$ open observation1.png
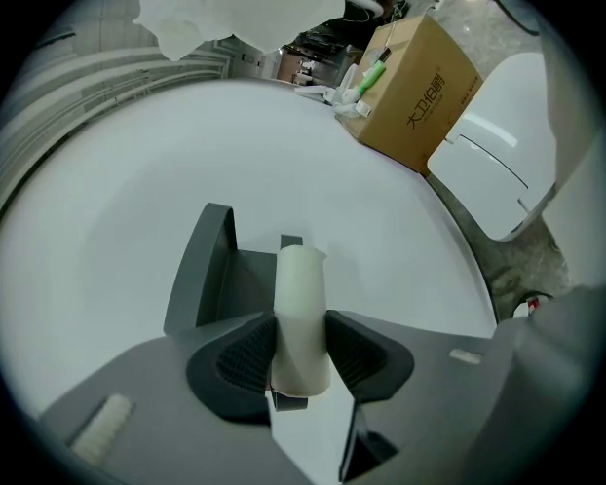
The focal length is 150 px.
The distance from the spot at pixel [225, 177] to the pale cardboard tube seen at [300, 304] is 0.284 m.
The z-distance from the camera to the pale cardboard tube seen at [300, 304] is 0.099 m.
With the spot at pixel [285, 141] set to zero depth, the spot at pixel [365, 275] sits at -0.188 m.
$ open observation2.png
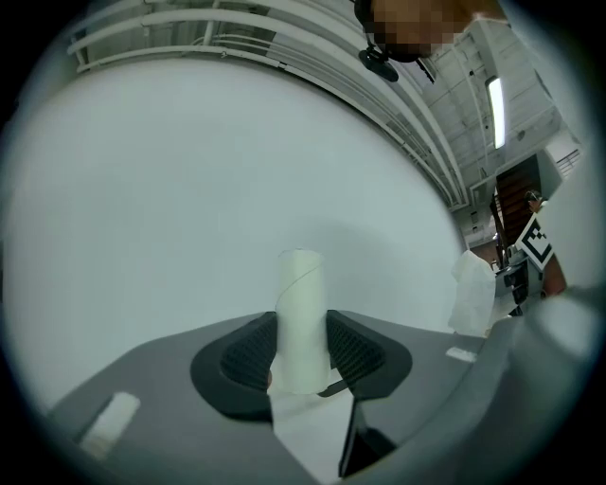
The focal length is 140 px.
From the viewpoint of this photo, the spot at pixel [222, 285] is 0.230 m away.
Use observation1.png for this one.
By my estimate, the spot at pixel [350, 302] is 0.198 m from the camera.
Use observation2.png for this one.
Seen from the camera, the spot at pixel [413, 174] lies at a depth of 1.255 m.
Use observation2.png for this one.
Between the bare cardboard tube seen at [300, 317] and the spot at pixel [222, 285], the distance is 0.195 m.
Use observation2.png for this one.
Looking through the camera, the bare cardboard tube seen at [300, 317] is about 0.099 m away.
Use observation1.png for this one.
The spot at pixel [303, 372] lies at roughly 0.087 m from the camera.
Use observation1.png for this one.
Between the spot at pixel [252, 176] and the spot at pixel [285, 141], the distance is 0.241 m.
